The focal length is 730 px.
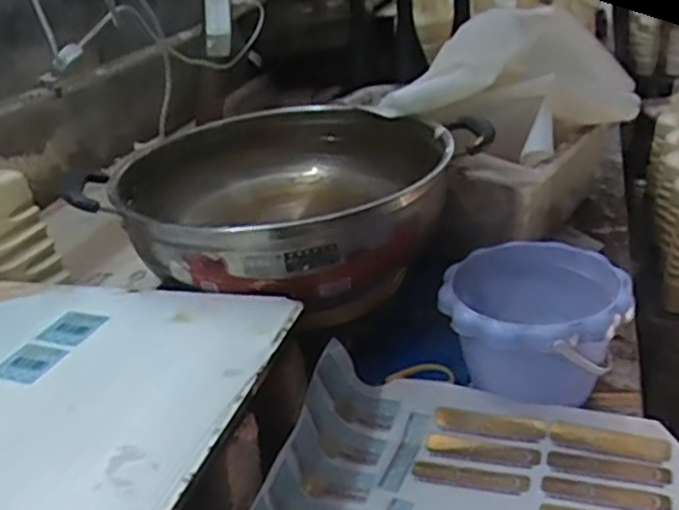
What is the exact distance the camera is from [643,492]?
548 mm

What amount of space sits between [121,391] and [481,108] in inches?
21.81

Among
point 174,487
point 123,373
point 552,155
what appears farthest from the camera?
point 552,155

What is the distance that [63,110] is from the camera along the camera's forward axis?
1190mm

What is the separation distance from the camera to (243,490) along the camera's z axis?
1.617 feet

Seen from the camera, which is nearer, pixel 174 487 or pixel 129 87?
pixel 174 487

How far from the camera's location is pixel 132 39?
1.221 m

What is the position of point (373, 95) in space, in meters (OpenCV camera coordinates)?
(0.053, -0.253, 1.150)

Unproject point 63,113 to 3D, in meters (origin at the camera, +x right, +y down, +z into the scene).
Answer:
(-0.455, -0.232, 1.199)

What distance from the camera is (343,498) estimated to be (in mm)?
576

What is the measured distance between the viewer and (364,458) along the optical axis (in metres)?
0.611

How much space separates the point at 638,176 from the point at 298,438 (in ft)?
4.752

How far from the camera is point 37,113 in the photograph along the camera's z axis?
3.792ft

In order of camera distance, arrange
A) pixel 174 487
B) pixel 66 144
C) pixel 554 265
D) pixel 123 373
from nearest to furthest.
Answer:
pixel 174 487, pixel 123 373, pixel 554 265, pixel 66 144

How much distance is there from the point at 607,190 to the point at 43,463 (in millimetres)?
847

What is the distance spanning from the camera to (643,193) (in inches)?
71.52

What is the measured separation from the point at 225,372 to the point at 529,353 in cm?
23.9

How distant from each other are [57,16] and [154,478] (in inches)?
35.50

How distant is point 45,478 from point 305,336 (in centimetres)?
24.0

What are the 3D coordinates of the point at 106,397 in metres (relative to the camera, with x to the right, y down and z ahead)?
(-0.165, 0.101, 0.516)

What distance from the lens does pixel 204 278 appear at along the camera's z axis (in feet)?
2.014

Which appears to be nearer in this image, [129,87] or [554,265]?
[554,265]

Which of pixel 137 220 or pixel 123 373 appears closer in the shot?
pixel 123 373
